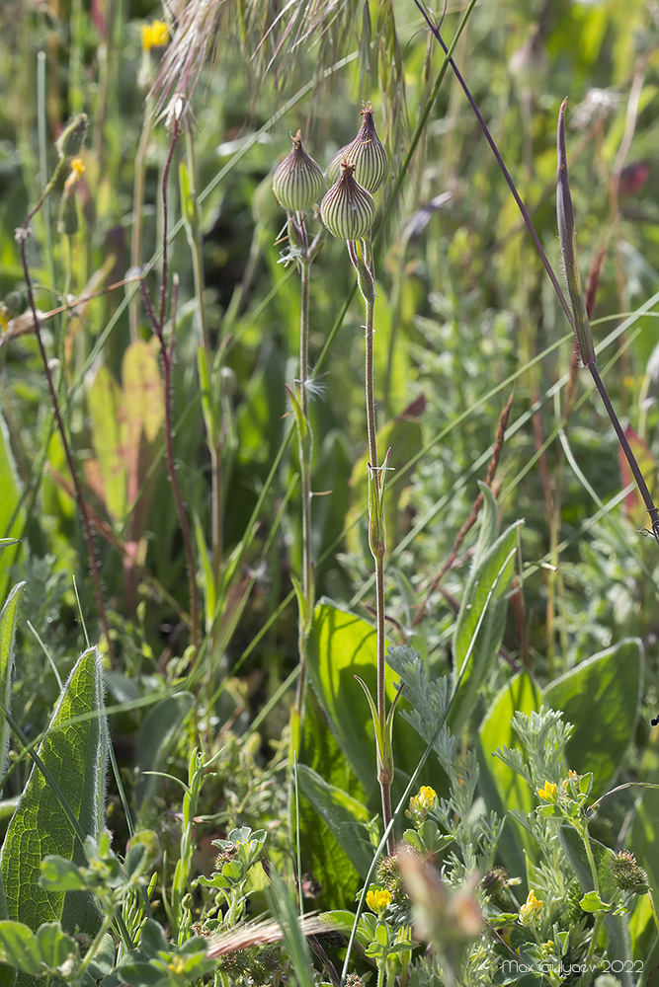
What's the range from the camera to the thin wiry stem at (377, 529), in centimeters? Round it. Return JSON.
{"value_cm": 27}
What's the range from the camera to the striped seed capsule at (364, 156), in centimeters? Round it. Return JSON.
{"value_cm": 26}
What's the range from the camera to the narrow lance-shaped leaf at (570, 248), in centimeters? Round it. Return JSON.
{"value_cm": 27}
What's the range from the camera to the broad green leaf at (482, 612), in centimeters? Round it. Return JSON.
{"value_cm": 30}
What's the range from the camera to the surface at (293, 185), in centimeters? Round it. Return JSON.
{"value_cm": 27}
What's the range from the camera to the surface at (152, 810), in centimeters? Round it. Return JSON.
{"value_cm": 33}
